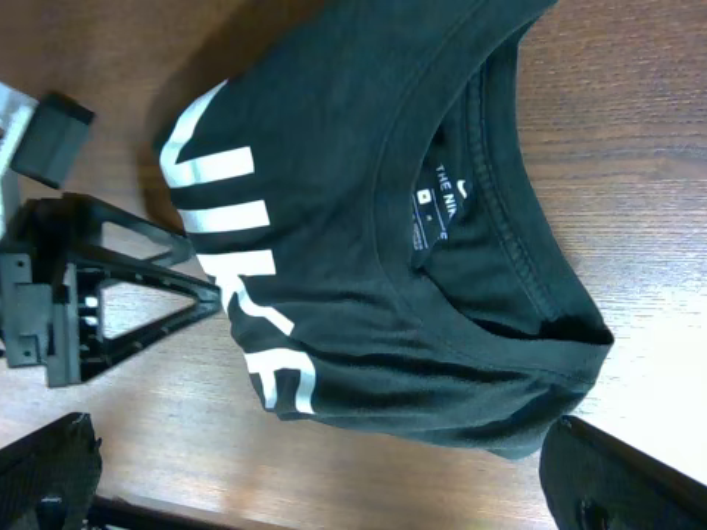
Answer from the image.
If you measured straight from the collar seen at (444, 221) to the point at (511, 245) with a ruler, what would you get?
39 mm
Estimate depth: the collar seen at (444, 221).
259 mm
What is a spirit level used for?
A spirit level is used to check whether a surface is perfectly horizontal or vertical.
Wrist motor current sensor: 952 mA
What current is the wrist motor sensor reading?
952 mA
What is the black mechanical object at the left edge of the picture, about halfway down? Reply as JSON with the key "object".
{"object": "robot gripper"}
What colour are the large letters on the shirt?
The large letters are white.
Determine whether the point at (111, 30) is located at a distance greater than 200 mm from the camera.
Yes
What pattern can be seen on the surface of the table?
The table has a wood grain pattern.
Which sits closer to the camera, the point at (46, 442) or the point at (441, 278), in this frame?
The point at (46, 442)
